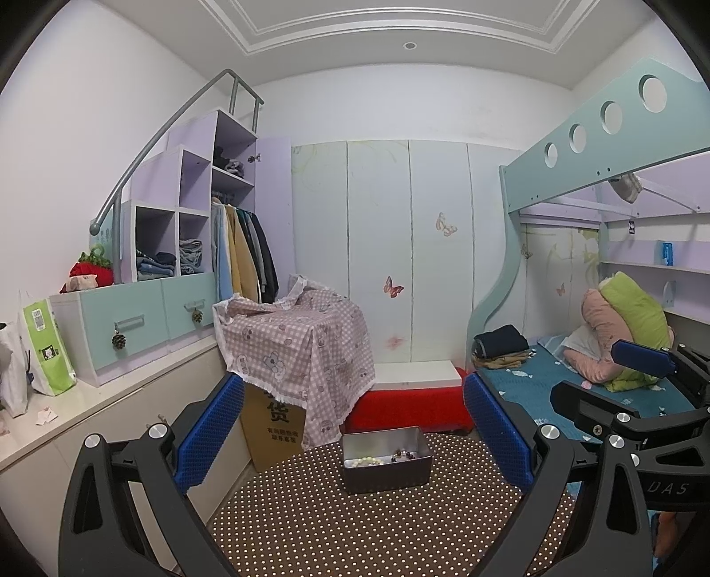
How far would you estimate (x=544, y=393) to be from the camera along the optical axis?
1.043m

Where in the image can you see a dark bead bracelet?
(405,454)

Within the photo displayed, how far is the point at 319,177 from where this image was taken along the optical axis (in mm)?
1674

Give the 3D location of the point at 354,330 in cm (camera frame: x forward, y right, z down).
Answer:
(150.3, -0.7, 18.4)

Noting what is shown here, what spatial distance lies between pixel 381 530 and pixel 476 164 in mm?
1907

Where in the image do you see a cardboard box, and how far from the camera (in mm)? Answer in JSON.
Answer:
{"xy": [272, 429], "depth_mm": 1135}

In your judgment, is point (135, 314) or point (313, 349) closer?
point (135, 314)

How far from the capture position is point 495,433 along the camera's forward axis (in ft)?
0.267

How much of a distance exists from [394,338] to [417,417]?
543 millimetres

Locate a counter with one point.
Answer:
(89, 400)

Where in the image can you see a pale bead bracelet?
[365, 462]

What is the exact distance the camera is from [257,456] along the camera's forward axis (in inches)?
46.68

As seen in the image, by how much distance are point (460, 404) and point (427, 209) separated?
1200 millimetres

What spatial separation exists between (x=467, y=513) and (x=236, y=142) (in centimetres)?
209.3

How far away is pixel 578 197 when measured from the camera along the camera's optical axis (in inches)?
45.13

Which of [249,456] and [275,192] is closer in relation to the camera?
[249,456]

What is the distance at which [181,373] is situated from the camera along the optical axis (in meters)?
0.823

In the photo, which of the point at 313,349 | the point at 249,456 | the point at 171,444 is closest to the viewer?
the point at 171,444

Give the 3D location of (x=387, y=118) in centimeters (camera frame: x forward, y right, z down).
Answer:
(158.2, 21.5, -121.8)

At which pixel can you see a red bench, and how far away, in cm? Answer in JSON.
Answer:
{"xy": [408, 404], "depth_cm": 144.0}

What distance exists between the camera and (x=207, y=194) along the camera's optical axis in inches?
45.41

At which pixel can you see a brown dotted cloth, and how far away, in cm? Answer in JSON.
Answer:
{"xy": [377, 528], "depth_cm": 29.3}

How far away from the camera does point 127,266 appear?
70.8 centimetres
